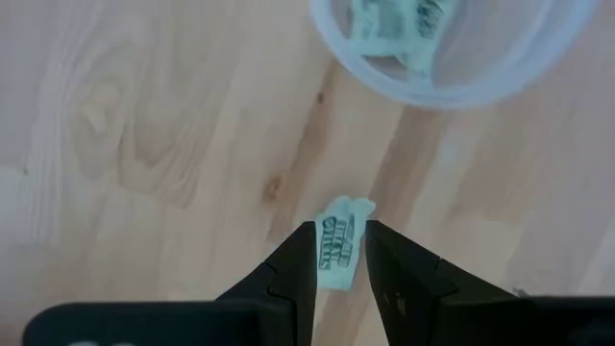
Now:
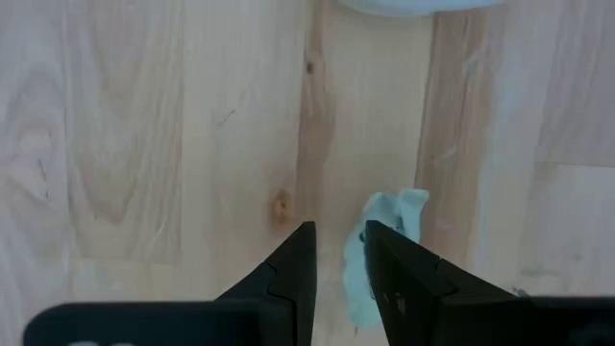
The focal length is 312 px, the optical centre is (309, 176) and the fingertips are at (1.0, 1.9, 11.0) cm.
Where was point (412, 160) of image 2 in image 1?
[371, 179]
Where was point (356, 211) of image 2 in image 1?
[323, 204]
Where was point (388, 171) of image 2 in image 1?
[353, 181]
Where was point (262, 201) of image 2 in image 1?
[261, 181]
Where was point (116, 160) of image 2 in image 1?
[164, 123]
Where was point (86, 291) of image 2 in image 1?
[113, 213]
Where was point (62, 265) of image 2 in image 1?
[101, 185]
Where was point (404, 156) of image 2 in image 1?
[367, 175]
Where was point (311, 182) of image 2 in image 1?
[299, 176]
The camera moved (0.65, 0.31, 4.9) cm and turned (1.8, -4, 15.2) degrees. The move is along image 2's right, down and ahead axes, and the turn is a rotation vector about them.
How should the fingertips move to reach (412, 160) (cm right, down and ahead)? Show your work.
Match in image 1: (371, 179)
Lens distortion: small
With the camera's turn undone = (371, 179) rotated by (-1.8, 4, -15.2) degrees = (394, 169)
Parallax in x = 394 − 412 = -18 px
Pixels from centre = 394 − 309 = 85 px
Depth = (focal length × move right − pixels from centre × move ahead) / parallax = (312 × 0.65 − 85 × 4.9) / (-18) = (202.8 − 416.5) / (-18) = -213.7 / (-18) = 11.9 cm
Right of the camera = (x − centre x) × depth / focal length = (412 − 309) × 11.9 / 312 = 3.9 cm
Down from the camera = (y − centre y) × depth / focal length = (160 − 176) × 11.9 / 312 = -0.6 cm
From the fingertips = (right, down, depth) − fingertips = (3.9, -0.6, 11.9) − (1.0, 1.9, 11.0) = (2.9, -2.5, 0.9) cm
Would the fingertips close on that exact spot? no
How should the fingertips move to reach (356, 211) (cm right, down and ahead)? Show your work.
Match in image 1: (323, 204)
Lens distortion: small
With the camera's turn undone = (323, 204) rotated by (-1.8, 4, -15.2) degrees = (353, 206)
Parallax in y = 206 − 211 = -5 px, too small to triangulate
Estimated depth ≈ 12.5 cm
Right of the camera = (x − centre x) × depth / focal length = (356 − 309) × 12.5 / 312 = 1.9 cm
Down from the camera = (y − centre y) × depth / focal length = (211 − 176) × 12.5 / 312 = 1.4 cm
From the fingertips = (right, down, depth) − fingertips = (1.9, 1.4, 12.5) − (1.0, 1.9, 11.0) = (0.9, -0.5, 1.5) cm
Would the fingertips close on that exact spot? no
